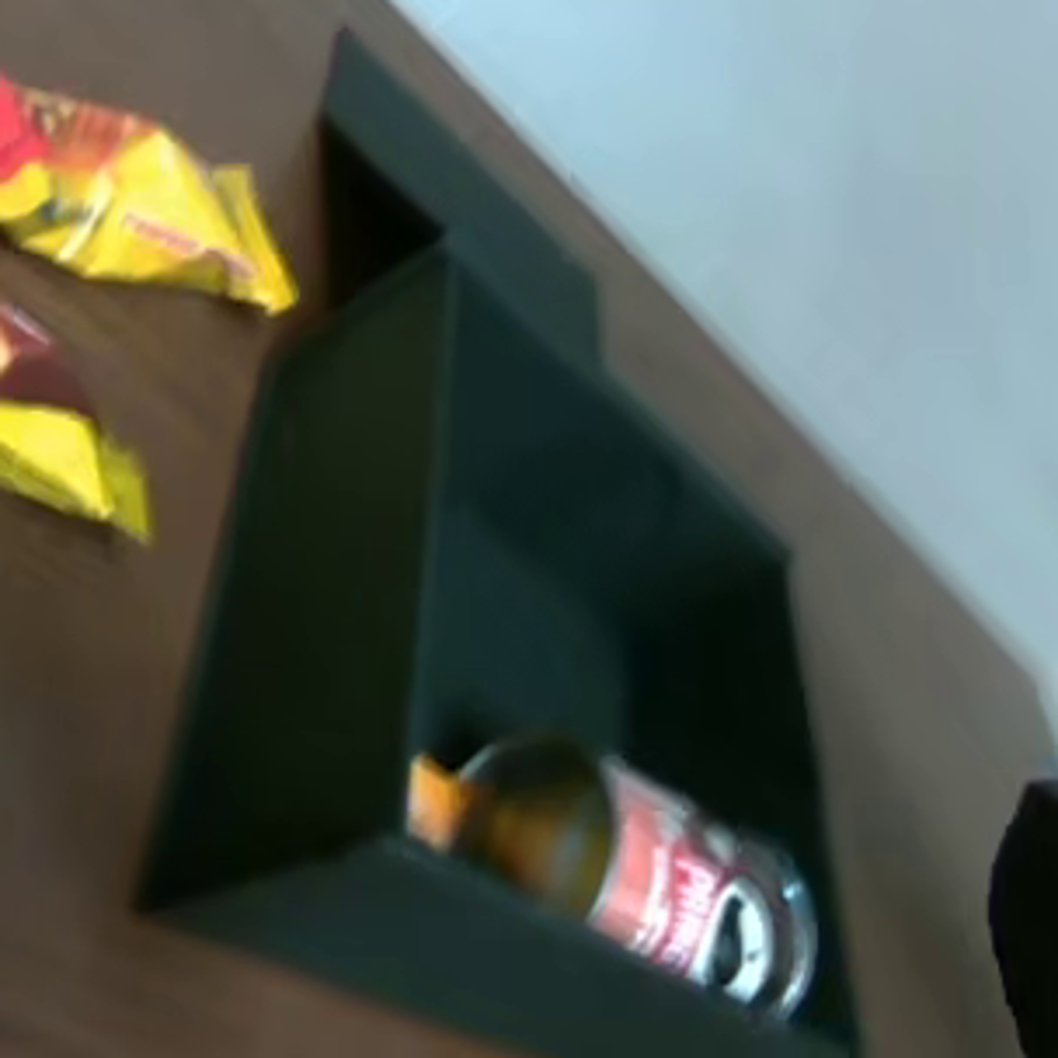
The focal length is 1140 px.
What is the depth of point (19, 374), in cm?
26.1
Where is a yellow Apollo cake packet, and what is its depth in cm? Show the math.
Location: (92, 186)
Opposite edges: (70, 267), (132, 115)
Size in the image = √((132 − 70)² + (267 − 115)²) = 164 px
True size ≈ 4.5 cm
Depth = focal length × true size ÷ size in the image = 1140 × 4.5 ÷ 164 = 31.3 cm
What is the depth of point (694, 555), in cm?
44.4
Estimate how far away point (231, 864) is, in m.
0.241
